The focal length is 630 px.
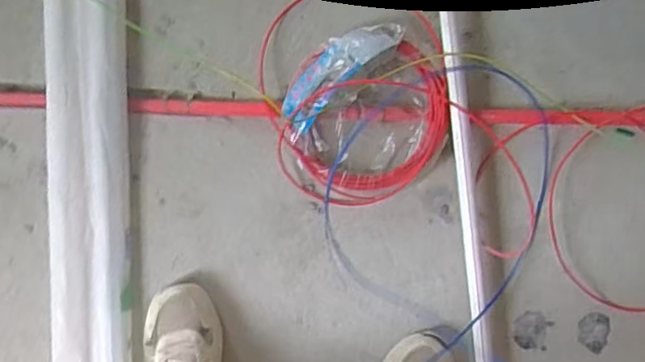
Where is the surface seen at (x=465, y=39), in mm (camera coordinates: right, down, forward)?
(216, -212, 948)

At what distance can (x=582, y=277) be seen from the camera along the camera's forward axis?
970 millimetres

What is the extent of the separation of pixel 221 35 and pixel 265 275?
1.208 ft

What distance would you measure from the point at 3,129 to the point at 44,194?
11.3 cm

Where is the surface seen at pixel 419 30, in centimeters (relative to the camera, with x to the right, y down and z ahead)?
(14.3, -22.1, 92.5)

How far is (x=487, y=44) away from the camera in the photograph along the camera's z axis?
0.949m

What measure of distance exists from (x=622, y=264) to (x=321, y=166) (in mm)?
488

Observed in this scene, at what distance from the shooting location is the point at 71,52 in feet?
2.989

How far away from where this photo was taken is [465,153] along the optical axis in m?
0.902

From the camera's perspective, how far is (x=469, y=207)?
2.977ft

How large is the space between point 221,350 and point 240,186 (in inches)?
9.87

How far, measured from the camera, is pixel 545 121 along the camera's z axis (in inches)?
36.42

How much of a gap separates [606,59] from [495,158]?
22.0cm

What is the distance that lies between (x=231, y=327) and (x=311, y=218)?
21.3 centimetres

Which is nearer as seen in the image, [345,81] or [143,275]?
[345,81]

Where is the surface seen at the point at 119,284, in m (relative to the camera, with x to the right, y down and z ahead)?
(-0.305, 0.156, 0.944)

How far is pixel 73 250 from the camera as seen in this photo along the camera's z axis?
0.928 metres

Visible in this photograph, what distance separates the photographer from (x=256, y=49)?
36.60 inches

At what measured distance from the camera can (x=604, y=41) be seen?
0.931 meters
